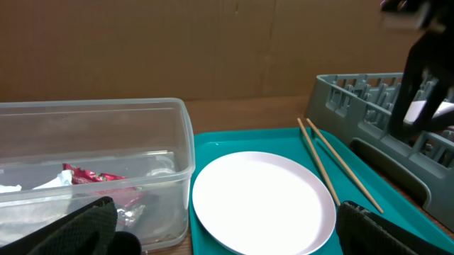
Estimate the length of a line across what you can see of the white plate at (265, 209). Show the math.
Actual span ≈ 18.6 cm
Edges: (193, 203), (333, 203)
Span in the image = 333 − 193 = 140 px
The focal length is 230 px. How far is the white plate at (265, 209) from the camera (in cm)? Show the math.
Depth = focal length × actual span / span in the image = 230 × 18.6 / 140 = 30.6 cm
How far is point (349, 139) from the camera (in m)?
0.46
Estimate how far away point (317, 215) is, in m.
0.30
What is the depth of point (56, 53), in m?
0.49
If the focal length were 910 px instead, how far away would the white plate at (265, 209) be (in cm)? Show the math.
Depth = focal length × actual span / span in the image = 910 × 18.6 / 140 = 120.9 cm
